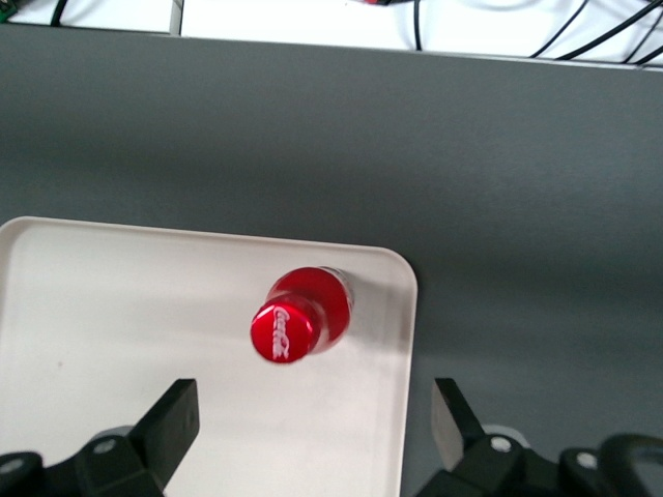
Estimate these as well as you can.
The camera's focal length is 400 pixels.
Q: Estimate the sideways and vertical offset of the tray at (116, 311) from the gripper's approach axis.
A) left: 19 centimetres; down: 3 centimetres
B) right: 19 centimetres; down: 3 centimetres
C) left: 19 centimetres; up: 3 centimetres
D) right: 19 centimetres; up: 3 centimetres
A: A) left: 19 centimetres; down: 3 centimetres
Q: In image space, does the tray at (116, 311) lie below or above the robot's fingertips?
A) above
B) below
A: A) above
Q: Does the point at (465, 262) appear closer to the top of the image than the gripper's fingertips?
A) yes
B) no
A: A) yes
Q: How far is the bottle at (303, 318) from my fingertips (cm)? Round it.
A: 3 centimetres.
